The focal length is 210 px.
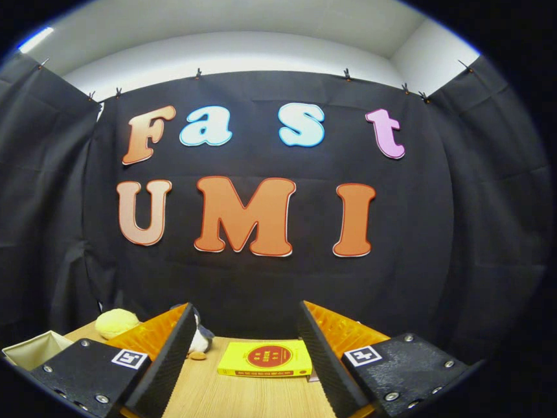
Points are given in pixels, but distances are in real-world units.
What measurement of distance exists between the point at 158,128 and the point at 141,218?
50.2 cm

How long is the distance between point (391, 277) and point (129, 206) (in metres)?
1.197

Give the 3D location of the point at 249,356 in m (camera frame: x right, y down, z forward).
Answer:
(-0.067, 0.489, 0.473)

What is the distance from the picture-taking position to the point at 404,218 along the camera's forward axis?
0.771 m

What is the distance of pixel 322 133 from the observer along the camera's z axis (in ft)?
2.662

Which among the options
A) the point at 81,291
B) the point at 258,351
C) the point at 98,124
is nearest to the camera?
the point at 258,351

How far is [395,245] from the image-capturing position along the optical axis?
75.8 centimetres

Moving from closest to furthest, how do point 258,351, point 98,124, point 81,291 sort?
point 258,351
point 81,291
point 98,124

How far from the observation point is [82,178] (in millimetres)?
792

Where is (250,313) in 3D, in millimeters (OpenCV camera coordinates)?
(-97, 466, 726)

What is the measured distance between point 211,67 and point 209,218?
0.981 metres

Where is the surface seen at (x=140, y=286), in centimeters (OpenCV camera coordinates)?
(-62.1, 40.9, 76.3)

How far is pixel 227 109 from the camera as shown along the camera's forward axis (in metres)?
0.834

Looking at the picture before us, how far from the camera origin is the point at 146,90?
87.8 cm

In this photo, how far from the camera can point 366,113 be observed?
0.827m

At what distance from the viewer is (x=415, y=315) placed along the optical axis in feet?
2.337

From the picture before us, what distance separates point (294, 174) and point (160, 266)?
2.275 ft

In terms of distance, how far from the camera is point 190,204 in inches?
30.87

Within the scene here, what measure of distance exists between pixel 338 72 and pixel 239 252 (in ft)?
3.731

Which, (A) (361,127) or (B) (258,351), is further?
(A) (361,127)

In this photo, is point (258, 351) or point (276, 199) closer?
point (258, 351)

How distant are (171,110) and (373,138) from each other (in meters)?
0.951
